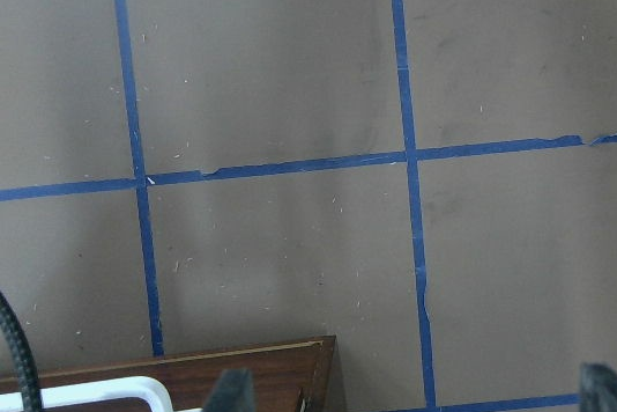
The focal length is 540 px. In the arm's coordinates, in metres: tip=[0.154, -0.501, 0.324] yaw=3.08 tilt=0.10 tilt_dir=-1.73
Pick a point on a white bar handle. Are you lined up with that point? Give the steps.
White bar handle: pixel (147, 389)
Where the gripper would land: (385, 246)
Error right in the picture ≈ -0.167 m
Error up in the picture ≈ -0.078 m
Picture right, in the arm's axes = (cos(yaw), sin(yaw)) = (cos(3.08), sin(3.08)) = (-0.998, 0.062)
Picture up, in the arm's axes = (-sin(yaw), cos(yaw)) = (-0.062, -0.998)
Move = error right * picture right + error up * picture up = -0.167 * (-0.998, 0.062) + (-0.078) * (-0.062, -0.998) = (0.172, 0.067) m
Target = tip + move = (0.154, -0.501) + (0.172, 0.067) = (0.326, -0.434) m
Distance to move = sqrt(0.172^2 + 0.067^2) = 0.185 m
Lined up (within 0.02 m)? 0.185 >= 0.02, so no
